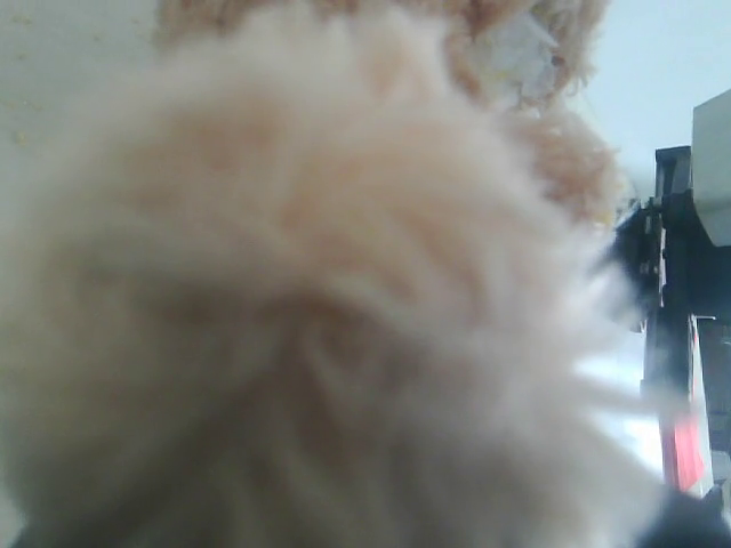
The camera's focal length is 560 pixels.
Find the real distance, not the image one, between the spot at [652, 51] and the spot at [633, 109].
Approximately 5.8 in.
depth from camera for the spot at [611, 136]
Approximately 38.2 in.
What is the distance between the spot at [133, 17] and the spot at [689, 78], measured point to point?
Approximately 32.0 in.
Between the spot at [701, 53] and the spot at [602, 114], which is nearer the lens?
The spot at [701, 53].
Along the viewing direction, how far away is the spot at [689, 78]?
Approximately 31.7 in.
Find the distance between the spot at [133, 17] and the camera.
Approximately 8.9 in.
